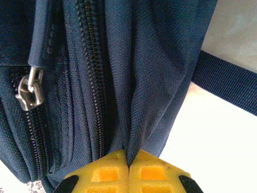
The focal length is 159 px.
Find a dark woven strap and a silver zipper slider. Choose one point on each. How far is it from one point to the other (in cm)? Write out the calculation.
Dark woven strap: pixel (229, 80), depth ≈ 10.3 cm
Silver zipper slider: pixel (28, 94), depth ≈ 8.6 cm
Offset in the image plane ≈ 12.1 cm
Depth offset = 10.3 − 8.6 = 1.7 cm
Straight-line distance = √(offset in the image plane² + depth offset²) = √(12.1² + 1.7²) = 12.2 cm
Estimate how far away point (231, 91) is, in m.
0.104
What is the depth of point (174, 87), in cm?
8.8
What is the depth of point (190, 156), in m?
0.151
